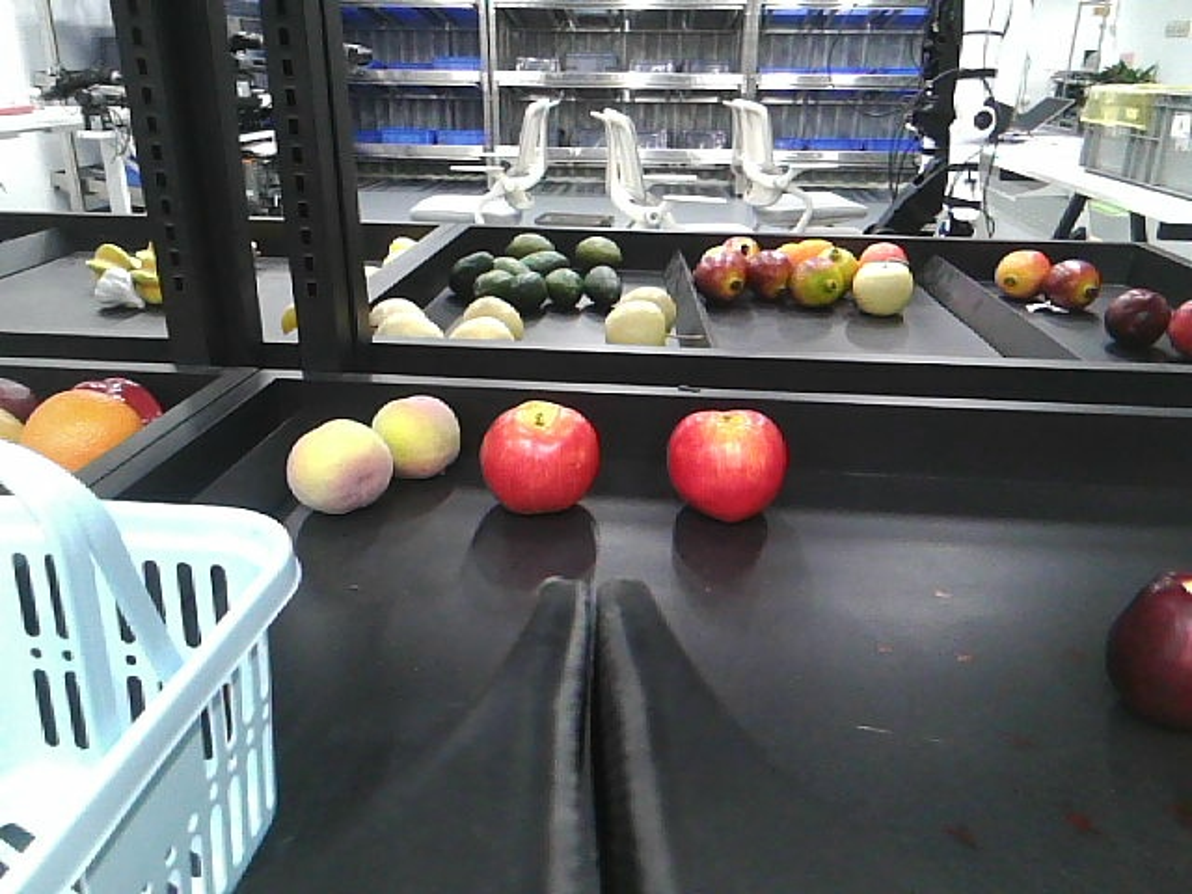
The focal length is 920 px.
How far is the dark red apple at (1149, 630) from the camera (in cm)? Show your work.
True size ≈ 7.4 cm
Endpoints: (1149, 583), (1149, 717)
Size in the image = 717 − 583 = 134 px
Depth = focal length × true size / size in the image = 920 × 7.4 / 134 = 50.8 cm
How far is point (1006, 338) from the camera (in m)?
1.19
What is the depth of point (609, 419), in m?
0.85
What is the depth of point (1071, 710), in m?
0.54
